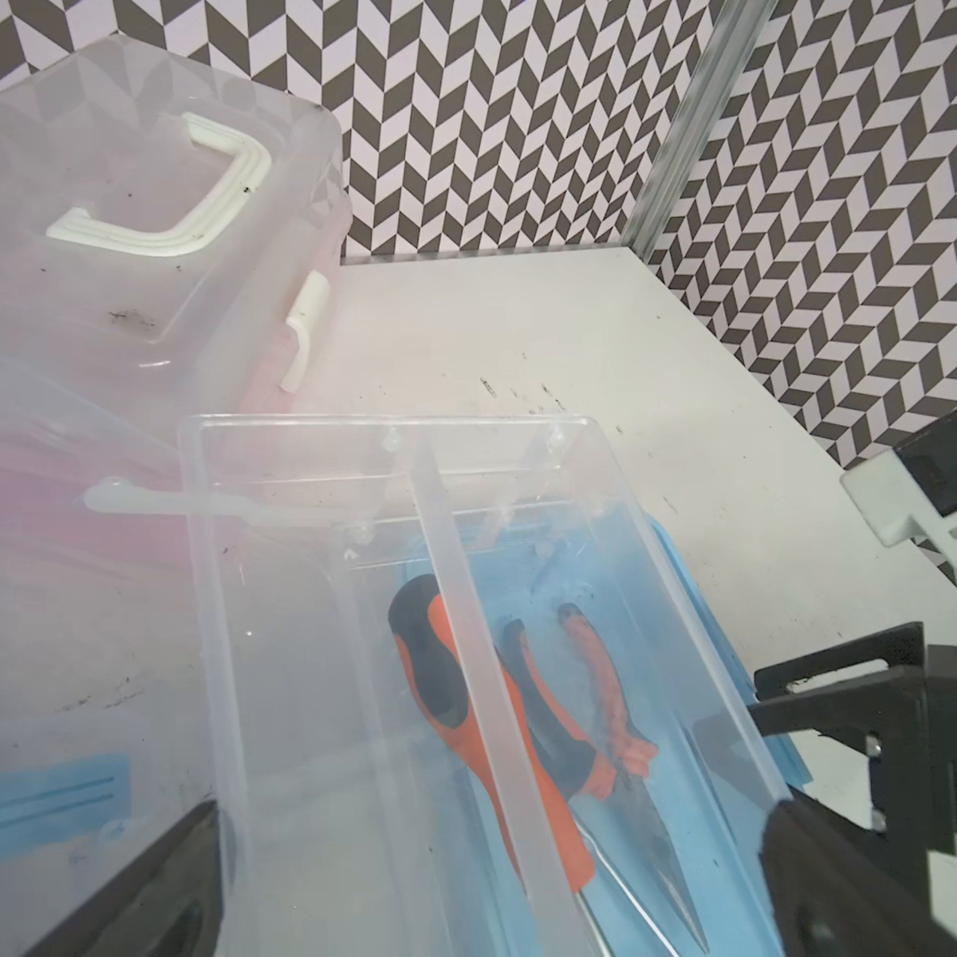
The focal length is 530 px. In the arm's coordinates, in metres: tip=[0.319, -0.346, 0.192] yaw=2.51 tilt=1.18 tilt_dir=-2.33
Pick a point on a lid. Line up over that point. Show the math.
Lid: at (97, 230)
Going straight down, the gripper lands at: (340, 901)
Offset right in the image ≈ -0.142 m
Offset up in the image ≈ 0.194 m
Image right, in the arm's axes = (cos(yaw), sin(yaw)) = (cos(2.51), sin(2.51)) = (-0.807, 0.590)
Image up, in the arm's axes = (-sin(yaw), cos(yaw)) = (-0.590, -0.807)
Move = offset right · image right + offset up · image up = -0.142 · (-0.807, 0.590) + 0.194 · (-0.590, -0.807) = (0.000, -0.240) m
Goal = tip + move = (0.319, -0.346) + (0.000, -0.240) = (0.319, -0.586) m
Length of the move = √(0.000² + (-0.240)²) = 0.240 m
Lined up to begin with (within 0.02 m)? 0.240 ≥ 0.02, so no
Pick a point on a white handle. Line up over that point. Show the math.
White handle: at (203, 224)
Going straight down, the gripper lands at: (340, 901)
Offset right in the image ≈ -0.108 m
Offset up in the image ≈ 0.216 m
Image right, in the arm's axes = (cos(yaw), sin(yaw)) = (cos(2.51), sin(2.51)) = (-0.807, 0.590)
Image up, in the arm's axes = (-sin(yaw), cos(yaw)) = (-0.590, -0.807)
Move = offset right · image right + offset up · image up = -0.108 · (-0.807, 0.590) + 0.216 · (-0.590, -0.807) = (-0.040, -0.238) m
Goal = tip + move = (0.319, -0.346) + (-0.040, -0.238) = (0.279, -0.584) m
Length of the move = √((-0.040)² + (-0.238)²) = 0.241 m
Lined up to begin with (within 0.02 m)? 0.241 ≥ 0.02, so no
